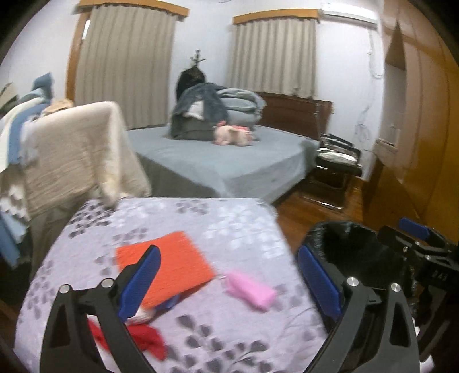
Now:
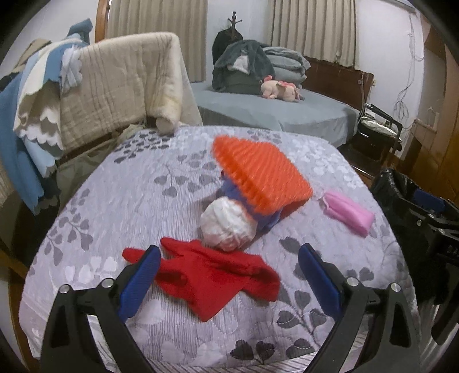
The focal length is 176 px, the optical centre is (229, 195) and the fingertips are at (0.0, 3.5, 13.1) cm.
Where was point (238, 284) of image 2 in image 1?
[141, 347]
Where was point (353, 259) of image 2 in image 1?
[246, 333]
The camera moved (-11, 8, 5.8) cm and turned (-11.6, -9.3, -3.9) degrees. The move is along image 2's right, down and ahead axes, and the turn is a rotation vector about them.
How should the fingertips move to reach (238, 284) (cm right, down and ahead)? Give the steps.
Match in image 1: (141, 347)
Lens distortion: too large to triangulate
Estimated depth ≈ 14.6 cm
Right of the camera ≈ 0.8 cm
Down from the camera ≈ 8.1 cm
Offset = (right, down, depth) − fingertips = (0.8, 8.1, 14.6) − (0.0, 3.5, 13.1) = (0.8, 4.6, 1.5) cm
Between the fingers? no
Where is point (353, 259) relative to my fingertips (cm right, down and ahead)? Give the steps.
Match in image 1: (246, 333)
Lens distortion: too large to triangulate
Estimated depth ≈ 17.0 cm
Right of the camera ≈ 15.7 cm
Down from the camera ≈ 8.0 cm
Offset = (right, down, depth) − fingertips = (15.7, 8.0, 17.0) − (0.0, 3.5, 13.1) = (15.7, 4.5, 3.9) cm
Between the fingers? no
